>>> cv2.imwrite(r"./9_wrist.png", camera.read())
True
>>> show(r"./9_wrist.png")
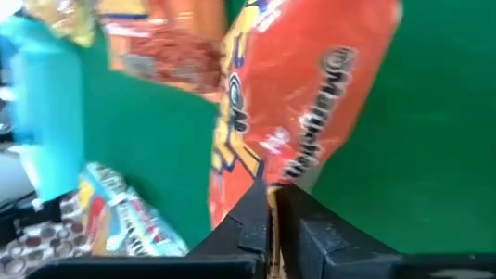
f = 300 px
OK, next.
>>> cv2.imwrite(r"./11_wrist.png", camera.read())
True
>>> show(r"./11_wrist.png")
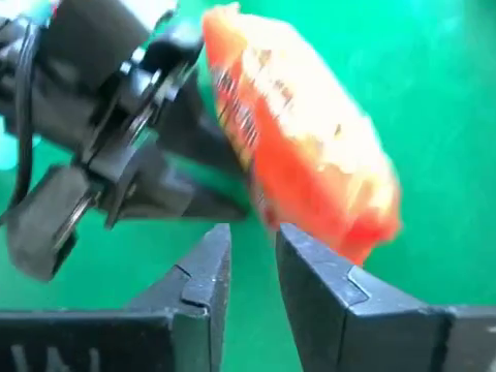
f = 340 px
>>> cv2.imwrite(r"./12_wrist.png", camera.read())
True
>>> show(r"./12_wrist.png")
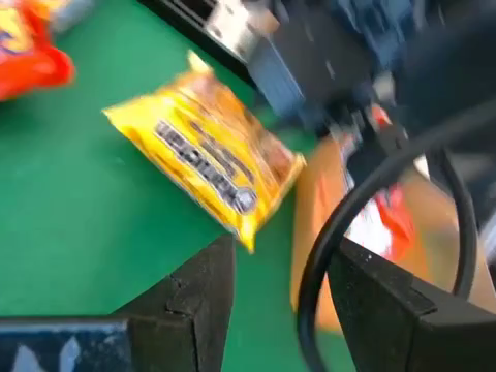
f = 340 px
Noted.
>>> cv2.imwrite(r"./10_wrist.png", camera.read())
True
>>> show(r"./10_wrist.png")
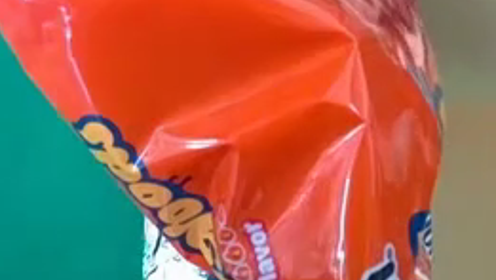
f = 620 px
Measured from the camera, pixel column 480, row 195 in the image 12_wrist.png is 45.8 cm away.
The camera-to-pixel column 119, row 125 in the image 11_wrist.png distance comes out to 17.5 cm.
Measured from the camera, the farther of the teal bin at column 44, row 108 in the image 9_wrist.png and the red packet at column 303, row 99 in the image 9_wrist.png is the teal bin.
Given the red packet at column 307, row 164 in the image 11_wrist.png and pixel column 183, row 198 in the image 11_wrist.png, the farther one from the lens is pixel column 183, row 198 in the image 11_wrist.png.
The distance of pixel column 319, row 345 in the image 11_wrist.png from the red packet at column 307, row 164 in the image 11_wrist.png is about 6.6 cm.
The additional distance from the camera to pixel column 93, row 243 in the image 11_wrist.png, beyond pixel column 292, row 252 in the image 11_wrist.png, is 19.4 cm.
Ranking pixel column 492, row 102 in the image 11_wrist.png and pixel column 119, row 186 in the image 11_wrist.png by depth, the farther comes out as pixel column 492, row 102 in the image 11_wrist.png.
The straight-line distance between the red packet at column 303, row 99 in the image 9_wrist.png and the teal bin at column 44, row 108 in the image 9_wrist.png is 47.8 cm.
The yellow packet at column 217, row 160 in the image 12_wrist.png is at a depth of 24.8 cm.
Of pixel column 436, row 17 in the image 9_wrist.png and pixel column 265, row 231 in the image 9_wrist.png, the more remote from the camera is pixel column 436, row 17 in the image 9_wrist.png.
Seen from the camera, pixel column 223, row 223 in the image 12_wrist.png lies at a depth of 24.7 cm.
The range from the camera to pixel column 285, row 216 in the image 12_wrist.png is 31.9 cm.
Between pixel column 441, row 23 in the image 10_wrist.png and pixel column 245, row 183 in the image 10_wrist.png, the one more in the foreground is pixel column 245, row 183 in the image 10_wrist.png.
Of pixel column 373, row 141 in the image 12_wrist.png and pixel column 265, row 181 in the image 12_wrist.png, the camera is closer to pixel column 373, row 141 in the image 12_wrist.png.
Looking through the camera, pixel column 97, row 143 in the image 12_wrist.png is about 24.0 cm away.
